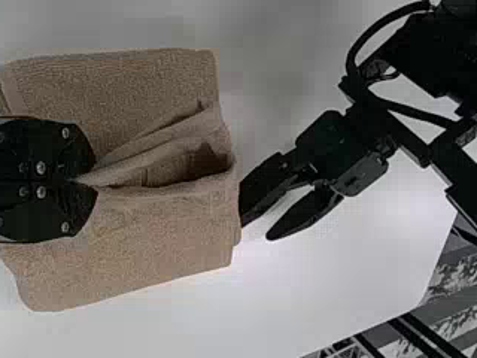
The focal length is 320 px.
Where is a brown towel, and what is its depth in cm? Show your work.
Pixel: (139, 96)
Opposite edges: (103, 54), (120, 292)
Span in the image = sqrt((120 - 103)^2 + (292 - 54)^2) = 239 px
Physical span: about 22.2 cm
Distance from the camera = focal length * physical span / span in the image = 320 * 22.2 / 239 = 29.7 cm
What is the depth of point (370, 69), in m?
0.277
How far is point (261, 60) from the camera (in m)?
0.318
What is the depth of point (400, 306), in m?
0.652
